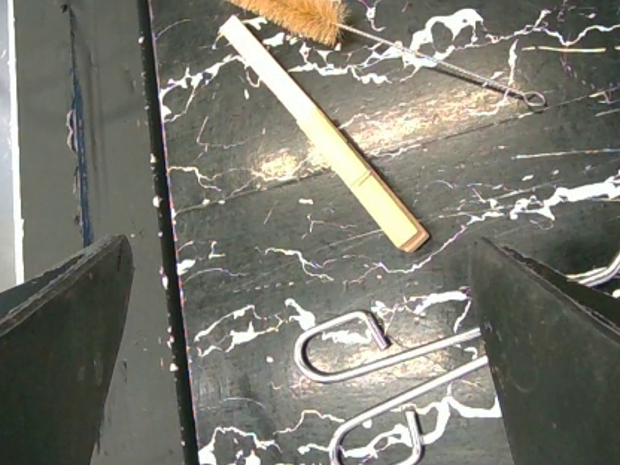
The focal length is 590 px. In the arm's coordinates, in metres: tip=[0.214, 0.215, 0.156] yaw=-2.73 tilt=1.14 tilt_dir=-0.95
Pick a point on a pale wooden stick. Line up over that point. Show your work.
Pale wooden stick: pixel (407, 234)
Where the gripper would land: (432, 276)
Error right in the picture ~ -0.006 m
Error up in the picture ~ 0.018 m
Picture right, in the arm's axes = (cos(yaw), sin(yaw)) = (cos(-2.73), sin(-2.73)) = (-0.916, -0.400)
Picture up, in the arm's axes = (-sin(yaw), cos(yaw)) = (0.400, -0.916)
Move = error right * picture right + error up * picture up = -0.006 * (-0.916, -0.400) + 0.018 * (0.400, -0.916) = (0.013, -0.014) m
Goal = tip + move = (0.214, 0.215) + (0.013, -0.014) = (0.227, 0.201) m
Distance to move = sqrt(0.013**2 + (-0.014)**2) = 0.019 m
Lined up before moving (within 0.02 m)? 0.019 < 0.02, so yes
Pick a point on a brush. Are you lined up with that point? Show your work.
Brush: pixel (307, 12)
Where the gripper would land: (432, 276)
Error right in the picture ~ -0.054 m
Error up in the picture ~ 0.140 m
Picture right, in the arm's axes = (cos(yaw), sin(yaw)) = (cos(-2.73), sin(-2.73)) = (-0.916, -0.400)
Picture up, in the arm's axes = (-sin(yaw), cos(yaw)) = (0.400, -0.916)
Move = error right * picture right + error up * picture up = -0.054 * (-0.916, -0.400) + 0.140 * (0.400, -0.916) = (0.105, -0.107) m
Goal = tip + move = (0.214, 0.215) + (0.105, -0.107) = (0.319, 0.108) m
Distance to move = sqrt(0.105**2 + (-0.107)**2) = 0.150 m
Lined up (within 0.02 m)? 0.150 >= 0.02, so no
